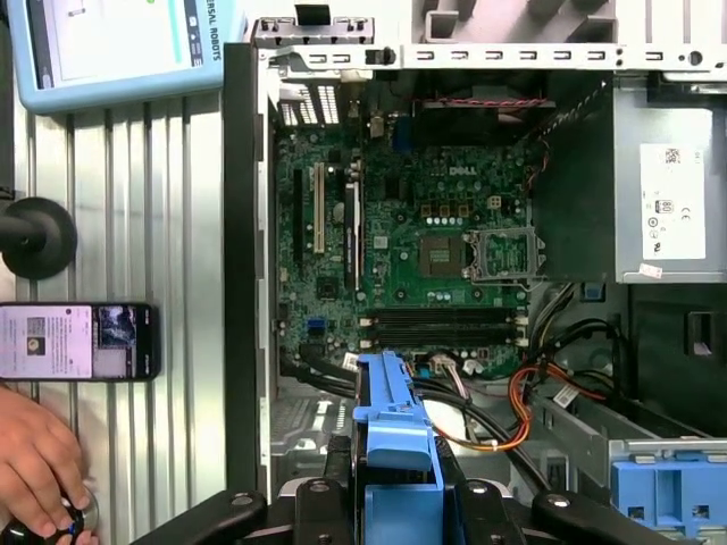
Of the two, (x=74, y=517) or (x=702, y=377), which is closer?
(x=702, y=377)

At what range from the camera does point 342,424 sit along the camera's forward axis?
35.9 cm

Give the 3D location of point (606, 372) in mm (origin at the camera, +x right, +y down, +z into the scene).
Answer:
(244, 96, 448)

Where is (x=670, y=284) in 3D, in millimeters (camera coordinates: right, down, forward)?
(268, 6, 388)

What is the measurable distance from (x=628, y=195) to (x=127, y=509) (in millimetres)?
536

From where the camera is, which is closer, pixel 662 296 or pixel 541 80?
pixel 541 80

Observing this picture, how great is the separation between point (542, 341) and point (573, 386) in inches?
1.99

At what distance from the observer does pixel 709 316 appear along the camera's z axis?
0.300m

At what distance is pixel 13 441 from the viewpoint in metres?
0.405

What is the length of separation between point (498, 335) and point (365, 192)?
19.0 centimetres

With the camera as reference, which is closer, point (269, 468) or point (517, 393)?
point (269, 468)

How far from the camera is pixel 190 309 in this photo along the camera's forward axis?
1.490ft

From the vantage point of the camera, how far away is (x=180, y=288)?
45.4 centimetres

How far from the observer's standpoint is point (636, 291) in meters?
0.438

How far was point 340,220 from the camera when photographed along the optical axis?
0.433 meters

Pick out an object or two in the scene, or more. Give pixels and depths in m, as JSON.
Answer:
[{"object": "phone", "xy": [80, 342], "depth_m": 0.442}, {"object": "disk", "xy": [397, 436], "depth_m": 0.121}]

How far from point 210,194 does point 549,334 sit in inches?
14.40

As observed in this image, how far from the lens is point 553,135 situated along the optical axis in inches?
15.59
